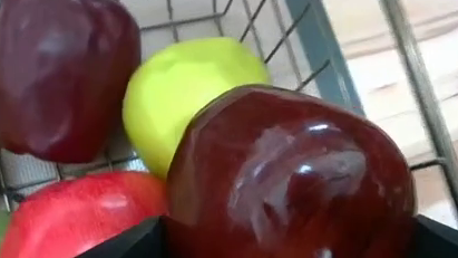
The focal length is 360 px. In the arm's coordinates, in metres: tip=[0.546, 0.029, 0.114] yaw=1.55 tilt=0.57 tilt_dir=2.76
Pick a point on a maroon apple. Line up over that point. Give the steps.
Maroon apple: pixel (285, 207)
Spot straight below the gripper: (282, 232)
Gap right in the picture ≈ -0.008 m
Gap up in the picture ≈ 0.005 m
Picture right, in the arm's axes = (cos(yaw), sin(yaw)) = (cos(1.55), sin(1.55)) = (0.021, 1.000)
Picture up, in the arm's axes = (-sin(yaw), cos(yaw)) = (-1.000, 0.021)
Move = gap right * picture right + gap up * picture up = -0.008 * (0.021, 1.000) + 0.005 * (-1.000, 0.021) = (-0.005, -0.008) m
Target = tip + move = (0.546, 0.029) + (-0.005, -0.008) = (0.541, 0.021) m
Distance to move = sqrt((-0.005)^2 + (-0.008)^2) = 0.009 m
Lined up to begin with (within 0.02 m)? 0.009 < 0.02, so yes
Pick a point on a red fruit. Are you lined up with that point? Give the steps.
Red fruit: pixel (80, 228)
Spot straight below the gripper: (282, 232)
Gap right in the picture ≈ -0.064 m
Gap up in the picture ≈ 0.001 m
Picture right, in the arm's axes = (cos(yaw), sin(yaw)) = (cos(1.55), sin(1.55)) = (0.021, 1.000)
Picture up, in the arm's axes = (-sin(yaw), cos(yaw)) = (-1.000, 0.021)
Move = gap right * picture right + gap up * picture up = -0.064 * (0.021, 1.000) + 0.001 * (-1.000, 0.021) = (-0.002, -0.064) m
Target = tip + move = (0.546, 0.029) + (-0.002, -0.064) = (0.544, -0.035) m
Distance to move = sqrt((-0.002)^2 + (-0.064)^2) = 0.064 m
Lined up (within 0.02 m)? 0.064 >= 0.02, so no
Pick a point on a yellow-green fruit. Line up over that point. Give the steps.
Yellow-green fruit: pixel (175, 98)
Spot straight below the gripper: (282, 232)
Gap right in the picture ≈ -0.033 m
Gap up in the picture ≈ 0.054 m
Picture right, in the arm's axes = (cos(yaw), sin(yaw)) = (cos(1.55), sin(1.55)) = (0.021, 1.000)
Picture up, in the arm's axes = (-sin(yaw), cos(yaw)) = (-1.000, 0.021)
Move = gap right * picture right + gap up * picture up = -0.033 * (0.021, 1.000) + 0.054 * (-1.000, 0.021) = (-0.055, -0.032) m
Target = tip + move = (0.546, 0.029) + (-0.055, -0.032) = (0.491, -0.003) m
Distance to move = sqrt((-0.055)^2 + (-0.032)^2) = 0.064 m
Lined up to begin with (within 0.02 m)? 0.064 >= 0.02, so no
